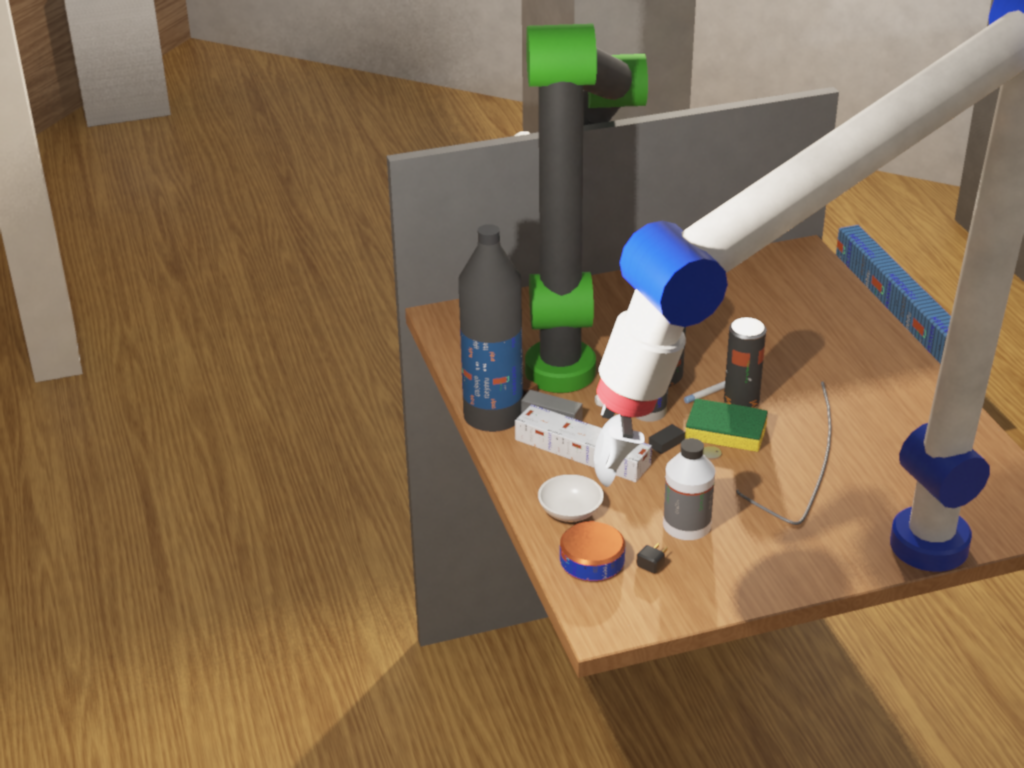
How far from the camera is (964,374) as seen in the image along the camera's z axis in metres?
1.900

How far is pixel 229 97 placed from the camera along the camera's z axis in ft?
16.488

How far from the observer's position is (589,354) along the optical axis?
2.407 m

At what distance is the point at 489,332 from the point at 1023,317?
7.064 ft

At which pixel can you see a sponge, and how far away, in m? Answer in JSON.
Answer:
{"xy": [726, 424], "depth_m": 2.272}

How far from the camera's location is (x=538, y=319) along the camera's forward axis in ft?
7.610

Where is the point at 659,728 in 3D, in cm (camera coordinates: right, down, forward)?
(26.4, 61.6, 284.5)

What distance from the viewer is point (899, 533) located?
2.061m

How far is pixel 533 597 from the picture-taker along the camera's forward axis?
3.040 metres

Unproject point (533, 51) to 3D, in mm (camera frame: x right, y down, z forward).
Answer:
(28, -441, 2109)

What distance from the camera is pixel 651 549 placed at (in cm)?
205.8

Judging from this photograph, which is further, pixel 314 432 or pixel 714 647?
pixel 314 432

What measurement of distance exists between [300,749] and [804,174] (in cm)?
162.6

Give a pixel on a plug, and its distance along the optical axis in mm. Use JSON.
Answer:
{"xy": [651, 558], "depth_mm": 2044}

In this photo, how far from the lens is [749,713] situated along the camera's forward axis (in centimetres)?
287.2

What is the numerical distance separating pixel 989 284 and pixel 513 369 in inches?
27.69

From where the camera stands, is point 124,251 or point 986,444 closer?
point 986,444

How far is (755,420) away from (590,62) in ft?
1.846

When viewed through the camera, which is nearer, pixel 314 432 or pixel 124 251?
pixel 314 432
